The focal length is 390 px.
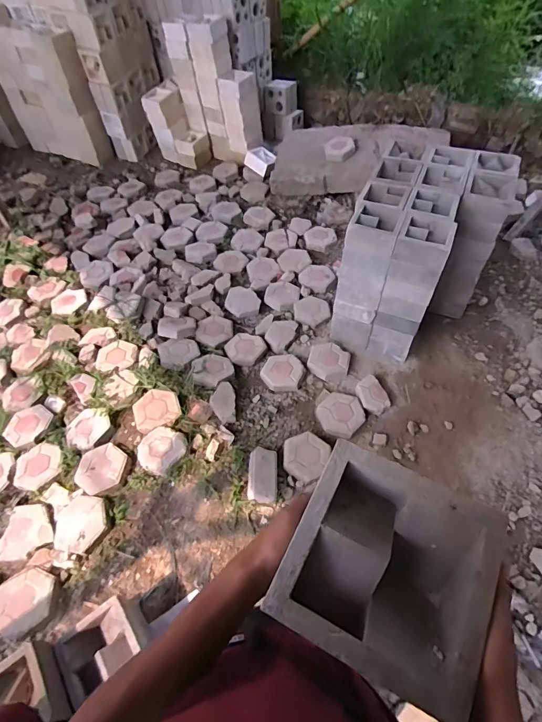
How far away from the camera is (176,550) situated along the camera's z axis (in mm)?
1427

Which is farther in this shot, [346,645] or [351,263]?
[351,263]

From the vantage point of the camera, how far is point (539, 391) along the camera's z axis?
185.3 cm

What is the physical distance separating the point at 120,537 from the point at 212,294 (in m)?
1.384

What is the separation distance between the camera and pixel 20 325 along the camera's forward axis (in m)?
2.132

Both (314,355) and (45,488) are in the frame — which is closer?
(45,488)

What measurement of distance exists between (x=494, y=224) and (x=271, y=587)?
72.02 inches

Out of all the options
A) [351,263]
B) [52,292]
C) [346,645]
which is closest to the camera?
[346,645]

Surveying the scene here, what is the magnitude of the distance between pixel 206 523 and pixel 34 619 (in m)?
0.614

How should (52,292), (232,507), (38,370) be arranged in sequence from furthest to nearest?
(52,292) → (38,370) → (232,507)

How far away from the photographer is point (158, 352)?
2011 mm

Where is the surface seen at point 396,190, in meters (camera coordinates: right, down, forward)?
(0.560, -0.759, 1.748)

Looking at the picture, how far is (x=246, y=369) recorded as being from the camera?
2.002m

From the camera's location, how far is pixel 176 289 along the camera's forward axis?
2.309 meters

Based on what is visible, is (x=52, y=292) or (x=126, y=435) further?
(x=52, y=292)

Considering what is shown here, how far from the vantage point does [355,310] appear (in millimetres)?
1883

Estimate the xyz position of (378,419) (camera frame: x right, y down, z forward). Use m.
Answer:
(0.500, 0.272, 1.826)

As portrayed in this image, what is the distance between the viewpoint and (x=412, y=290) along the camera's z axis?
167.1 cm

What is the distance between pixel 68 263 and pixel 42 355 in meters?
0.860

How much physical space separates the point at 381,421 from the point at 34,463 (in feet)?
4.987

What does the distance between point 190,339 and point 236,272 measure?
62.9 centimetres

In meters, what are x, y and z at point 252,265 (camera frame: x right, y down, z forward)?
(-0.116, -0.612, 2.505)

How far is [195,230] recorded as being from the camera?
2.723 metres
